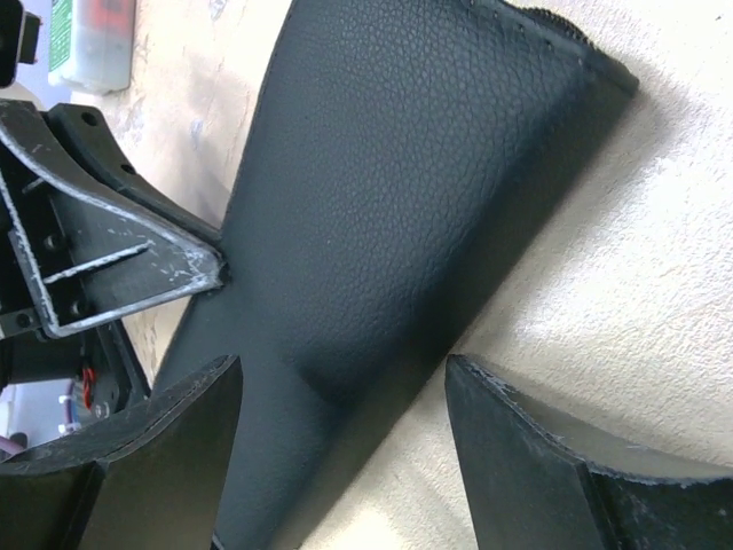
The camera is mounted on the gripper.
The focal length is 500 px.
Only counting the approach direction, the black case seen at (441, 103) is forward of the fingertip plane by 0.032 m.
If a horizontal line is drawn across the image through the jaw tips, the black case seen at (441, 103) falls above it.
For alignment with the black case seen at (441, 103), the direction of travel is right.
